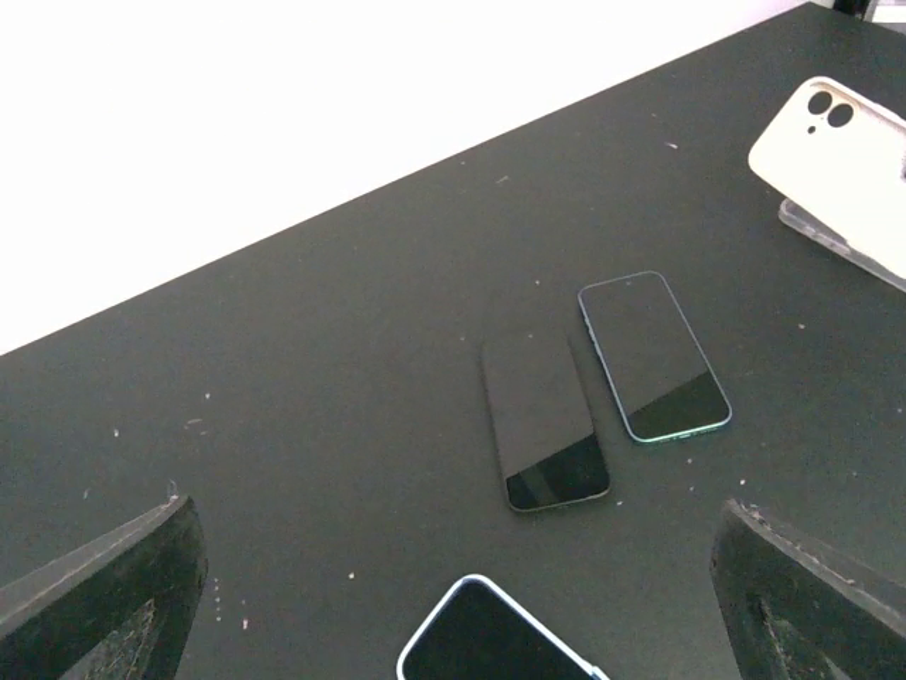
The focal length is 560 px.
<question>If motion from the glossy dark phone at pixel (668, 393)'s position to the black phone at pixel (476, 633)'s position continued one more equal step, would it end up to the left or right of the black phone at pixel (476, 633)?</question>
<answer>Left</answer>
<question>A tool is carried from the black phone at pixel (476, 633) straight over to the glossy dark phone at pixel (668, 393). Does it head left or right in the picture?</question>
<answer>Right</answer>
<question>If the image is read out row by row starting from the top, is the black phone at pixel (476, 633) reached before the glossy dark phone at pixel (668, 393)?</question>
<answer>No</answer>
